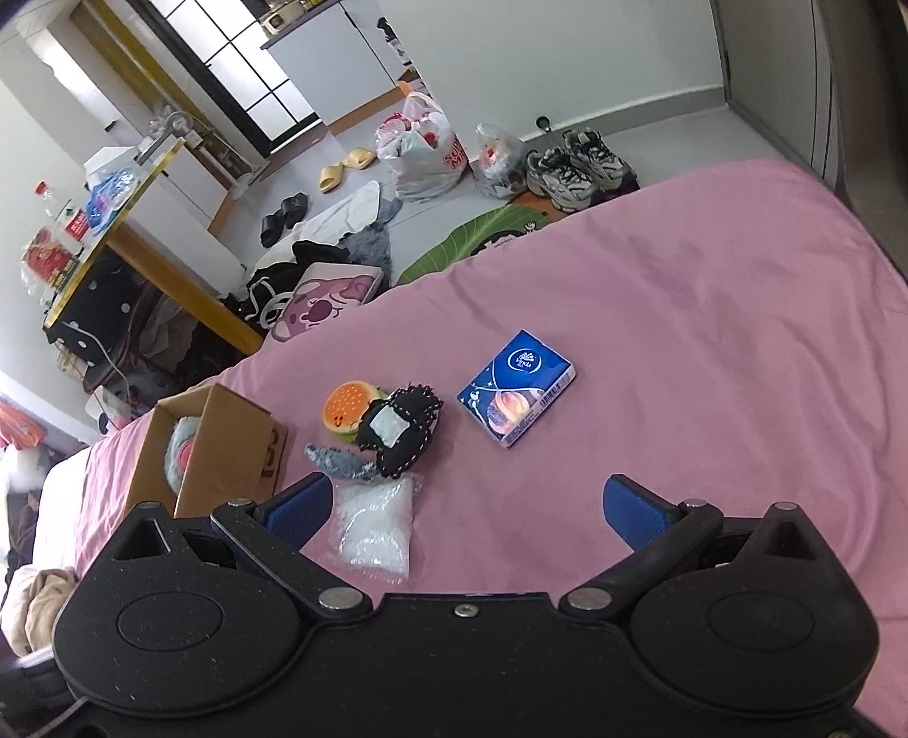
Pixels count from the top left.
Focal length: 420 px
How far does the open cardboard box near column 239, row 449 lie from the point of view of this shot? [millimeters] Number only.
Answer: 328
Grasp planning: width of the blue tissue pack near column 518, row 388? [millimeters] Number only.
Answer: 71
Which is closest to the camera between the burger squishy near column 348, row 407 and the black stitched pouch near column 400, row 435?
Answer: black stitched pouch
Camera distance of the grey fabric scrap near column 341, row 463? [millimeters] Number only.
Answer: 285
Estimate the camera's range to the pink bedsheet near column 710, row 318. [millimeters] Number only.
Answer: 250
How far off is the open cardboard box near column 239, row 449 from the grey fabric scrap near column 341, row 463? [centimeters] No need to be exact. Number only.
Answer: 12
